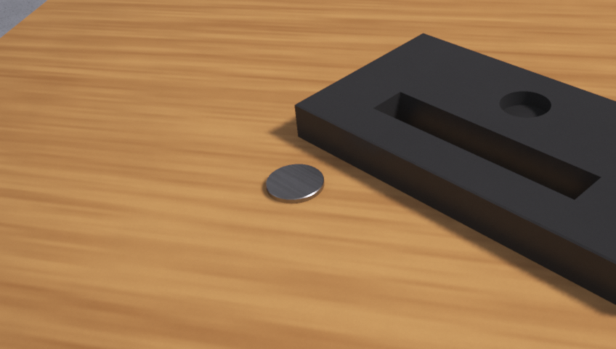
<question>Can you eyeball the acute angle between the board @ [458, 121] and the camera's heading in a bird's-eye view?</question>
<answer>39 degrees</answer>
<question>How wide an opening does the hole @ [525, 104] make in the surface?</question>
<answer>0.6 inches</answer>
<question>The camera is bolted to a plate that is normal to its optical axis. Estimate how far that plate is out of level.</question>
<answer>54 degrees</answer>
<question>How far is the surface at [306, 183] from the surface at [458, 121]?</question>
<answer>2.1 inches</answer>
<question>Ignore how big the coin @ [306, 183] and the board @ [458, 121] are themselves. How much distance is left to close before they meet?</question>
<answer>0.4 inches</answer>
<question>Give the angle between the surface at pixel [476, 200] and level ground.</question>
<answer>89 degrees</answer>
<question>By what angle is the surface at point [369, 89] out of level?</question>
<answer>0 degrees</answer>
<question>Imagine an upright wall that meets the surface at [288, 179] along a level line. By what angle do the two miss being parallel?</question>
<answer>90 degrees</answer>
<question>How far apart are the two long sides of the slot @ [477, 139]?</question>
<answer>0.5 inches</answer>
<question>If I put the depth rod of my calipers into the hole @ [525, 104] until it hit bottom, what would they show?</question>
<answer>0.2 inches</answer>
